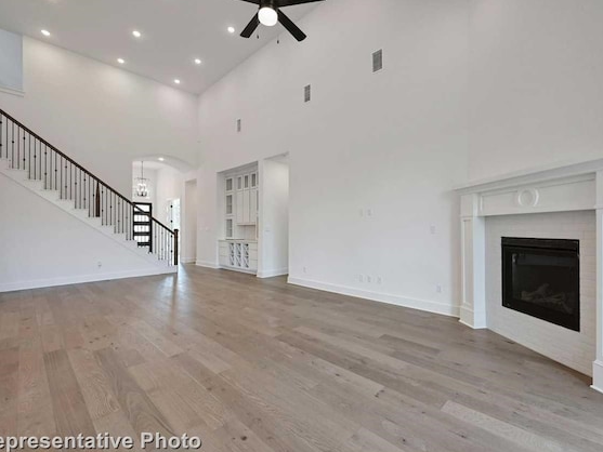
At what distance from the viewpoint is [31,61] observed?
693 centimetres

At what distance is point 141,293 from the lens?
16.9ft

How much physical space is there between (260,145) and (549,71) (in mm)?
5436

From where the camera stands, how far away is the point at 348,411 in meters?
1.76

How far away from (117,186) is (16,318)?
197 inches

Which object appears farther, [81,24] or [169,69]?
[169,69]

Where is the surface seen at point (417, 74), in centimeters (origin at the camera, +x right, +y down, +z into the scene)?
(164, -215, 403)

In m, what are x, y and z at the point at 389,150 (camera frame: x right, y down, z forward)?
(1.34, -1.15, 4.35)

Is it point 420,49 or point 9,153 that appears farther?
point 9,153

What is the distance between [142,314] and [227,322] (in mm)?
1296

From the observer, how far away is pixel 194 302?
4509 mm

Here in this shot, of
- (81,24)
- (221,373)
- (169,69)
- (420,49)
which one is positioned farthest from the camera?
(169,69)

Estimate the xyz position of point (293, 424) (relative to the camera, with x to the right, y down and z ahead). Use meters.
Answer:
(-0.04, 1.14, 1.65)

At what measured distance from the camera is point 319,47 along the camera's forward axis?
5489 millimetres

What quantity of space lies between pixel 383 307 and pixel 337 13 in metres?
5.15

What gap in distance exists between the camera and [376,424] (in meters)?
1.63

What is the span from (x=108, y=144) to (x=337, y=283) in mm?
7180

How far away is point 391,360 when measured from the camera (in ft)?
8.02

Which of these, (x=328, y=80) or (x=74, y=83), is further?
(x=74, y=83)

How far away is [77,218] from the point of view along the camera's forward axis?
6293 mm

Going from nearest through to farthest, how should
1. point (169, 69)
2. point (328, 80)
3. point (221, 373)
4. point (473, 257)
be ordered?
point (221, 373)
point (473, 257)
point (328, 80)
point (169, 69)

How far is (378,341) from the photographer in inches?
114

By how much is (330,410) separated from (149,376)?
1.40 metres
